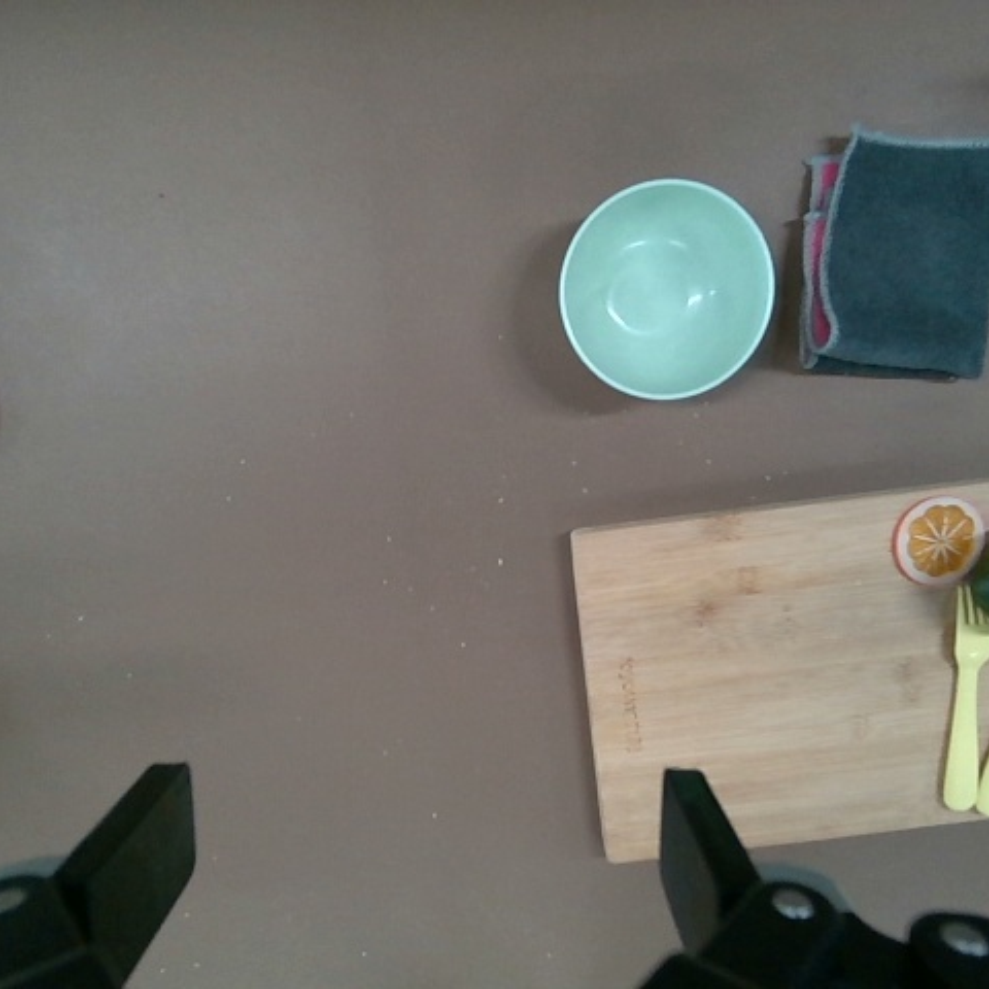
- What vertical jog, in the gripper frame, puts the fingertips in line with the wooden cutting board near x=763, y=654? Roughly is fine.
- 0.08 m down.
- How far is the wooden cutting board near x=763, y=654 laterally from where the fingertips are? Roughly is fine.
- 0.19 m right.
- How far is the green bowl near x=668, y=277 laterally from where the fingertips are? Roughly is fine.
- 0.12 m right.
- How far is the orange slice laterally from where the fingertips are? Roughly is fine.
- 0.30 m right.
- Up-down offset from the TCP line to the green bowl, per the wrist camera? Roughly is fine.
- 0.15 m up.
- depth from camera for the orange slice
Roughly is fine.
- 0.50 m.
